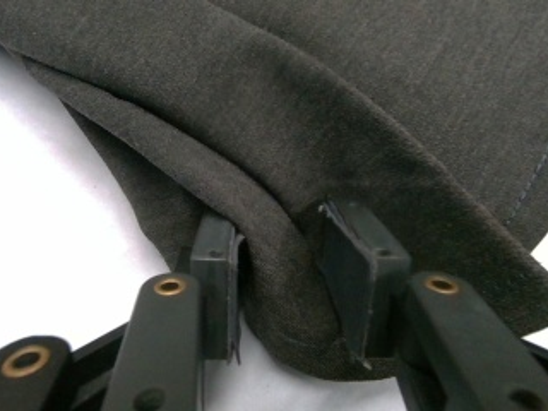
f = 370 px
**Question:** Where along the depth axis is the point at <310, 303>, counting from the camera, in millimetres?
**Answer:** About 97 millimetres.

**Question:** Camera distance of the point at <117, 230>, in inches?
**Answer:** About 5 inches.

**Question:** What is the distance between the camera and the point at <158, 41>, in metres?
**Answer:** About 0.10 metres.

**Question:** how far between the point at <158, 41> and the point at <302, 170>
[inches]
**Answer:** About 2 inches.

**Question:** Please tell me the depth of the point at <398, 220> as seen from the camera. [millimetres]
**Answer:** About 103 millimetres.

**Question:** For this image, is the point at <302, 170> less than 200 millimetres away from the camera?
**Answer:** Yes.

